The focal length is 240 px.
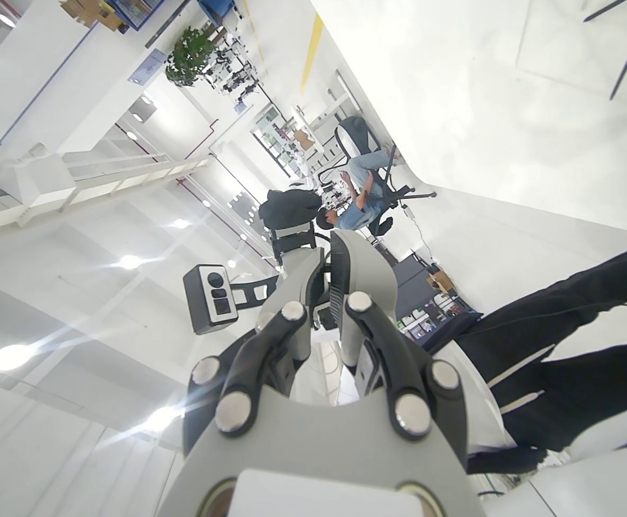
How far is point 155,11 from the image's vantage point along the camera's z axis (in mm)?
3462

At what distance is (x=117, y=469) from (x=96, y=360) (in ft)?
5.563

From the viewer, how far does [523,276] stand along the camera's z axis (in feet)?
6.042

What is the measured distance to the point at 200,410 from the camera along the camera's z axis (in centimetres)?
6.8

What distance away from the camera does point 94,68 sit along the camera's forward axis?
3.760 m

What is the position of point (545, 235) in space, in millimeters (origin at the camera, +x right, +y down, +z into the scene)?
(1380, -143, 1316)

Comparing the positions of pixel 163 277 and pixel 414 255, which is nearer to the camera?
pixel 414 255

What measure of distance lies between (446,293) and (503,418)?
3798mm

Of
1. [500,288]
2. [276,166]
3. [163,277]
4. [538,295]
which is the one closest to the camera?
[538,295]

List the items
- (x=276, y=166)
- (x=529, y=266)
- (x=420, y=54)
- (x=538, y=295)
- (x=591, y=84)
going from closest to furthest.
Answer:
(x=591, y=84)
(x=420, y=54)
(x=538, y=295)
(x=529, y=266)
(x=276, y=166)

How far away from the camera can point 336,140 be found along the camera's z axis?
2980mm

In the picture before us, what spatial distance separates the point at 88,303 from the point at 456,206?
18.816 ft

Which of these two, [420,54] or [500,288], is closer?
[420,54]

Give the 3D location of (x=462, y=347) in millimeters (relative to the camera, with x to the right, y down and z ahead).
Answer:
(513, 304, 797)

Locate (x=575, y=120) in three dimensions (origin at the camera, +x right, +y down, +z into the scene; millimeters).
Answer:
(206, -109, 167)

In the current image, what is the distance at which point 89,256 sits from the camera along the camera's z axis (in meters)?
4.706

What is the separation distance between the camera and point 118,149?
586.7 centimetres

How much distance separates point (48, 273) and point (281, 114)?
5597 millimetres

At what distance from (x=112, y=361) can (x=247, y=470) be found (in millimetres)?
5567

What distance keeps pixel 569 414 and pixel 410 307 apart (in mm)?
3981

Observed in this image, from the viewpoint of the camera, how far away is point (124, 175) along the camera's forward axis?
5534mm

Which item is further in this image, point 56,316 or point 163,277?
point 163,277

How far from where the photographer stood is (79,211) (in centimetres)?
483.1
